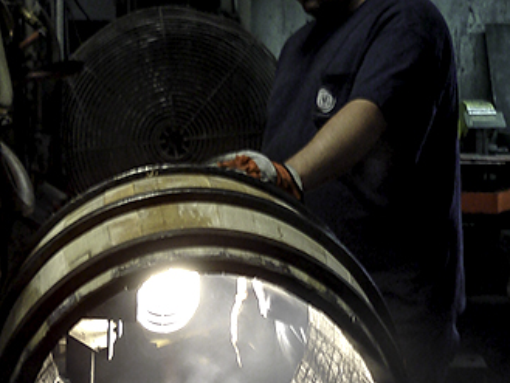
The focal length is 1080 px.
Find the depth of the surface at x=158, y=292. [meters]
2.15
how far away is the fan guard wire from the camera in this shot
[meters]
3.72
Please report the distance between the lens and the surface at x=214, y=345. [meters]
2.41
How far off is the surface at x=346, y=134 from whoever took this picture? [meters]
2.22
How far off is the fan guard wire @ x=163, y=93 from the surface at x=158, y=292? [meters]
1.70
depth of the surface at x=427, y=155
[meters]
2.41
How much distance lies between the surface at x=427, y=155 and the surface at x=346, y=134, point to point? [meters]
0.28
